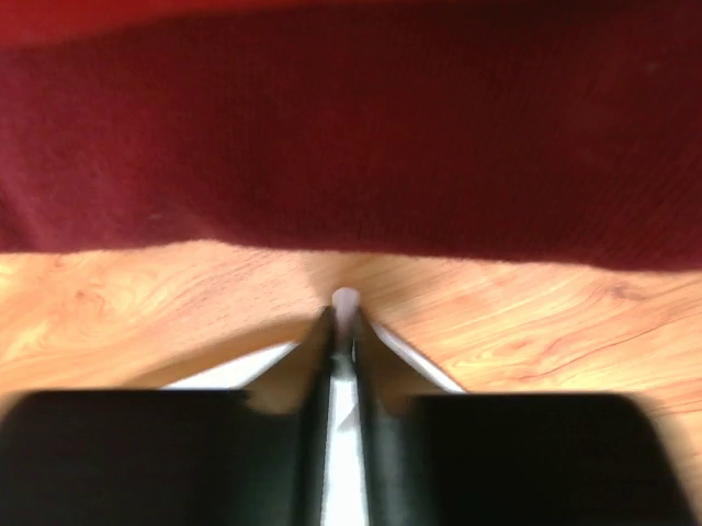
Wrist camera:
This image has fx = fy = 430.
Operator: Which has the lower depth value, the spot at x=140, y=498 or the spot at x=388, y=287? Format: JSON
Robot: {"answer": "spot at x=140, y=498"}
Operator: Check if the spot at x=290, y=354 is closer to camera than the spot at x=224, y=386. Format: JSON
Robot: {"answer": true}
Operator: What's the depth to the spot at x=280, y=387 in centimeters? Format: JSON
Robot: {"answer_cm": 8.0}
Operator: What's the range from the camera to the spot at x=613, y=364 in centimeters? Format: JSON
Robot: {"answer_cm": 15.2}
